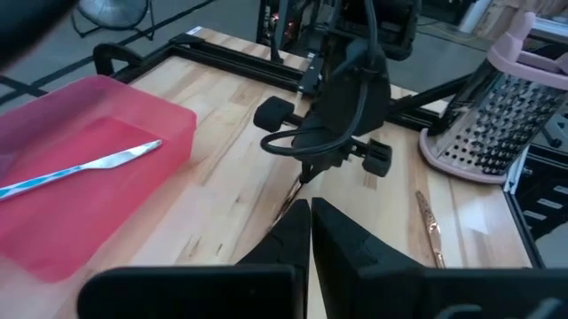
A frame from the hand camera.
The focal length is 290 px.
**Question:** Is it the case that pixel (413, 152) lies farther from the camera than pixel (535, 282)?
A. Yes
B. No
**Answer:** A.

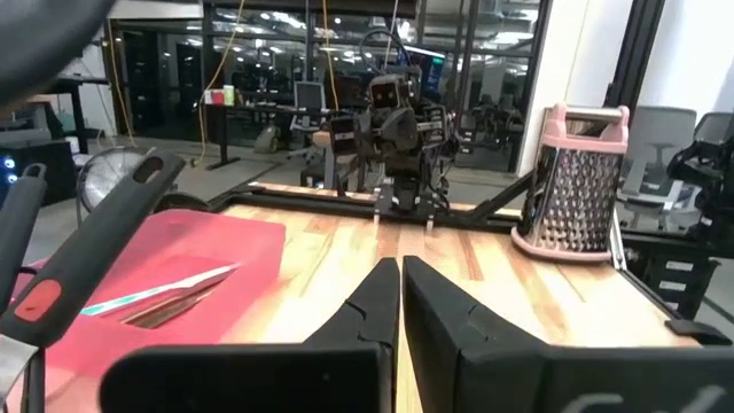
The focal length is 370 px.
**Question:** Is it the case that pixel (434, 298) lies farther from the camera than pixel (69, 145)?
A. No
B. Yes
**Answer:** A.

